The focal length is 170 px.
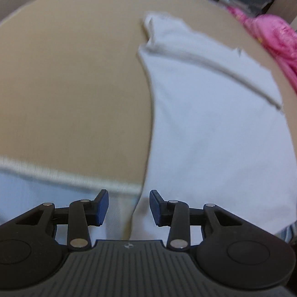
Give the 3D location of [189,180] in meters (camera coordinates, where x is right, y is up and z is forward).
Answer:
(0.056, -0.043, 0.228)

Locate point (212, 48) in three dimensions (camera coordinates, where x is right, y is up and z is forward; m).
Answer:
(0.198, 0.297, 0.421)

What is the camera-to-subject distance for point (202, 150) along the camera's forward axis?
25.5cm

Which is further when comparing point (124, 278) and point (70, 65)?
point (70, 65)

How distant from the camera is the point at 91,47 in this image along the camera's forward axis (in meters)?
0.28

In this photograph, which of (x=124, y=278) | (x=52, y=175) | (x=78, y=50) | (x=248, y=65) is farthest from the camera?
(x=248, y=65)

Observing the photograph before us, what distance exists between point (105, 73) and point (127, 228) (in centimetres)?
23.4

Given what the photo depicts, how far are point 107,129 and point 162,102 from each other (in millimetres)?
101

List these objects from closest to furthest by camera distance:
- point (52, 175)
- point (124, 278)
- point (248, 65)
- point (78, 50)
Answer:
point (124, 278) < point (52, 175) < point (78, 50) < point (248, 65)

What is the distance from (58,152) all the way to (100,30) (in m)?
0.30

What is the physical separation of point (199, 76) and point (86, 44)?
0.24m

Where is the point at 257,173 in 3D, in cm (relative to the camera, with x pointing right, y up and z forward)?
(21.6, -4.7, 28.4)

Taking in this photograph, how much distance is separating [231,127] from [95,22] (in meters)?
0.40

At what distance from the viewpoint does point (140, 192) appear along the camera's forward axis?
7.95 inches

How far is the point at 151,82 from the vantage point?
10.93 inches

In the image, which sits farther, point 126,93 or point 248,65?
point 248,65

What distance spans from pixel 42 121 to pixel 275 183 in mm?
446

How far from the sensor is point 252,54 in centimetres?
62.1

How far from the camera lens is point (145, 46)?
32.5cm

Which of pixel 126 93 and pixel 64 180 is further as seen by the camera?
pixel 126 93

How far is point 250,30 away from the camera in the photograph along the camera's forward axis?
945mm

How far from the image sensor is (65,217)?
8.2cm

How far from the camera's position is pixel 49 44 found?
0.25m
